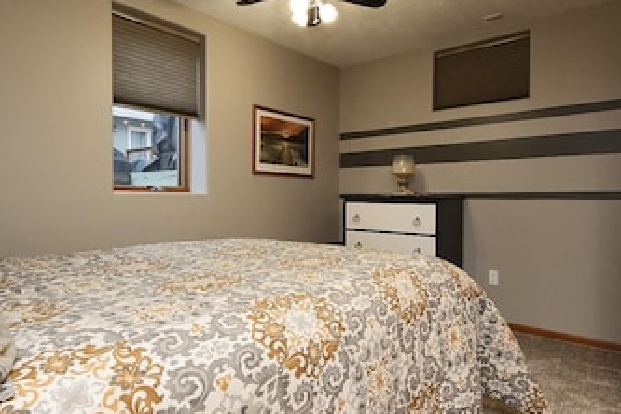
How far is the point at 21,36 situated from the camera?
2.41 meters

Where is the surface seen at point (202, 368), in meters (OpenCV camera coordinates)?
(-0.22, 0.34, 0.92)

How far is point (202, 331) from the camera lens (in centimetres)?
100

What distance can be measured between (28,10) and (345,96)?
281 centimetres

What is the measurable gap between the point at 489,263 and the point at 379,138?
1550 mm

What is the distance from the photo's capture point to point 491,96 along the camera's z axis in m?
3.58

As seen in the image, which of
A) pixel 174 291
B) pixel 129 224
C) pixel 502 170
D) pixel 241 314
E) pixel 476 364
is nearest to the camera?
pixel 241 314

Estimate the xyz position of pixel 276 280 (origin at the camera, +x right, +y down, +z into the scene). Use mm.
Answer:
(-108, 248, 1471)

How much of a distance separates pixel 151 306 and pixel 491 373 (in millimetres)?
1555

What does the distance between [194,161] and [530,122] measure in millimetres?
2635

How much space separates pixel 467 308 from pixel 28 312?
1.55 m

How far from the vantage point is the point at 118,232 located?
285cm

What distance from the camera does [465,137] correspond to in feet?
12.1

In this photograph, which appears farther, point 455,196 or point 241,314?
point 455,196

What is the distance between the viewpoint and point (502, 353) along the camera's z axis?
192 cm

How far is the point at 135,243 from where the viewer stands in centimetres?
294

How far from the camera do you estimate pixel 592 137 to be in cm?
307

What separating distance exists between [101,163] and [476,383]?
8.04ft

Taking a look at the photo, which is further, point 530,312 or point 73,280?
point 530,312

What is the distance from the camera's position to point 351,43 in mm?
3814

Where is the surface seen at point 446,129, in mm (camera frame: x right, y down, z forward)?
(1221, -689, 3802)

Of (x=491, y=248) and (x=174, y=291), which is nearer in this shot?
(x=174, y=291)

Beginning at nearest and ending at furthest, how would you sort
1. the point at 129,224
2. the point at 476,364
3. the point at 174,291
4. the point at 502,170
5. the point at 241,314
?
the point at 241,314
the point at 174,291
the point at 476,364
the point at 129,224
the point at 502,170
